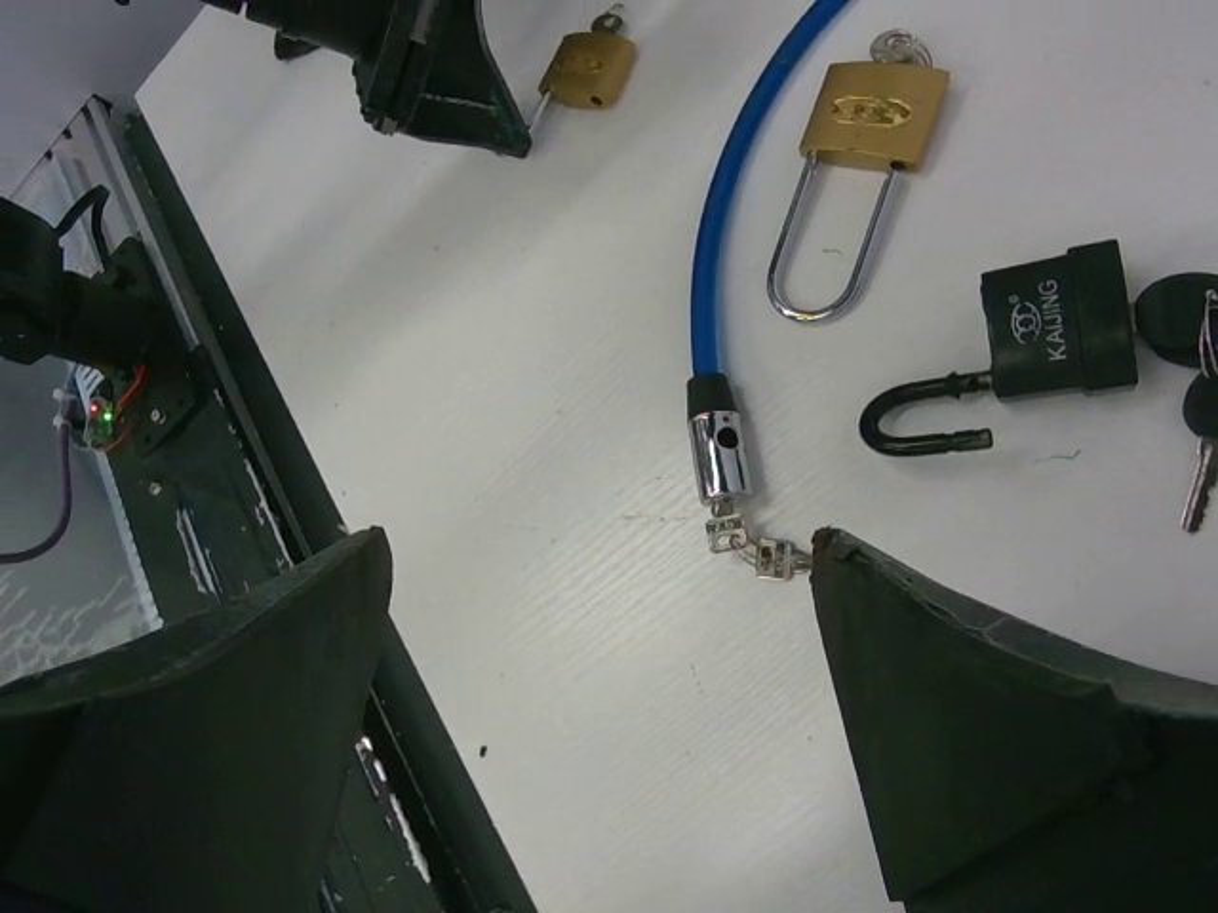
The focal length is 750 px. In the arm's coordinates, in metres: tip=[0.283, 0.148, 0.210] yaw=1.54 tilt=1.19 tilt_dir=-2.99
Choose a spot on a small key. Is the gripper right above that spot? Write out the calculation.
Small key: at (1203, 390)
Going straight down, the gripper lands at: (792, 603)
Offset right in the image ≈ 0.159 m
Offset up in the image ≈ 0.073 m
Image right, in the arm's axes = (cos(yaw), sin(yaw)) = (cos(1.54), sin(1.54)) = (0.031, 1.000)
Image up, in the arm's axes = (-sin(yaw), cos(yaw)) = (-1.000, 0.031)
Move = offset right × image right + offset up × image up = 0.159 × (0.031, 1.000) + 0.073 × (-1.000, 0.031) = (-0.068, 0.161) m
New position = tip + move = (0.283, 0.148) + (-0.068, 0.161) = (0.215, 0.309) m
Distance to move = √((-0.068)² + 0.161²) = 0.175 m
Lined up (within 0.02 m)? 0.175 ≥ 0.02, so no
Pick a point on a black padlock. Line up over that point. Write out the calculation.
Black padlock: at (1059, 324)
Going straight down, the gripper lands at: (792, 603)
Offset right in the image ≈ 0.113 m
Offset up in the image ≈ 0.101 m
Image right, in the arm's axes = (cos(yaw), sin(yaw)) = (cos(1.54), sin(1.54)) = (0.031, 1.000)
Image up, in the arm's axes = (-sin(yaw), cos(yaw)) = (-1.000, 0.031)
Move = offset right × image right + offset up × image up = 0.113 × (0.031, 1.000) + 0.101 × (-1.000, 0.031) = (-0.097, 0.116) m
New position = tip + move = (0.283, 0.148) + (-0.097, 0.116) = (0.186, 0.264) m
Distance to move = √((-0.097)² + 0.116²) = 0.151 m
Lined up before moving (within 0.02 m)? 0.151 ≥ 0.02, so no
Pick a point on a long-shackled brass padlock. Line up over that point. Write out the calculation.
Long-shackled brass padlock: at (872, 118)
Going straight down, the gripper lands at: (792, 603)
Offset right in the image ≈ 0.054 m
Offset up in the image ≈ 0.219 m
Image right, in the arm's axes = (cos(yaw), sin(yaw)) = (cos(1.54), sin(1.54)) = (0.031, 1.000)
Image up, in the arm's axes = (-sin(yaw), cos(yaw)) = (-1.000, 0.031)
Move = offset right × image right + offset up × image up = 0.054 × (0.031, 1.000) + 0.219 × (-1.000, 0.031) = (-0.217, 0.061) m
New position = tip + move = (0.283, 0.148) + (-0.217, 0.061) = (0.066, 0.209) m
Distance to move = √((-0.217)² + 0.061²) = 0.225 m
Lined up before moving (within 0.02 m)? 0.225 ≥ 0.02, so no
